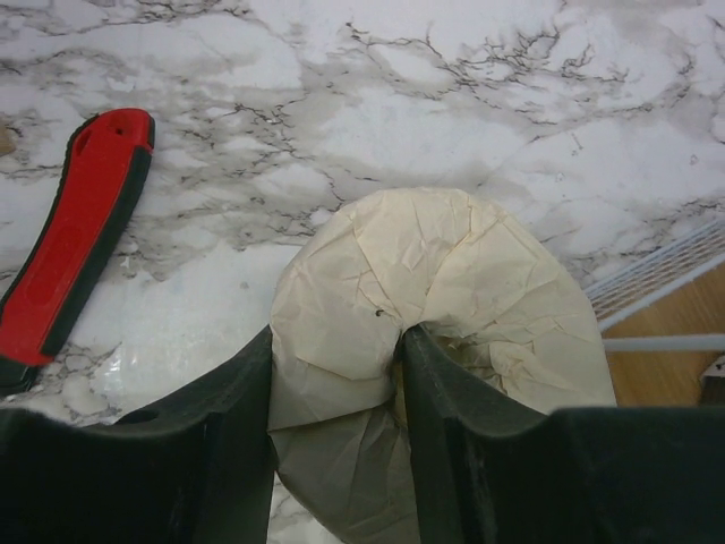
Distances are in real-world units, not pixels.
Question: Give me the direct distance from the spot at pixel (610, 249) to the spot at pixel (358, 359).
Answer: 229mm

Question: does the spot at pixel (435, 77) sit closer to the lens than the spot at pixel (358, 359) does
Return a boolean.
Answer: false

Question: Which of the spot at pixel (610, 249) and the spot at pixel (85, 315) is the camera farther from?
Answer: the spot at pixel (610, 249)

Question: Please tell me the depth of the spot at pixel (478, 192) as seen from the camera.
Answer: 279mm

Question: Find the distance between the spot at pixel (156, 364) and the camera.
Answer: 237mm

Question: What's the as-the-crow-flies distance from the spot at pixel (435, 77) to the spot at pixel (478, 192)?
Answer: 82mm

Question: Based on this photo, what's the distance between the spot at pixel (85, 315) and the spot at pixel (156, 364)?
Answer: 46mm

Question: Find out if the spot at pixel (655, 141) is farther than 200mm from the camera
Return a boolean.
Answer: true

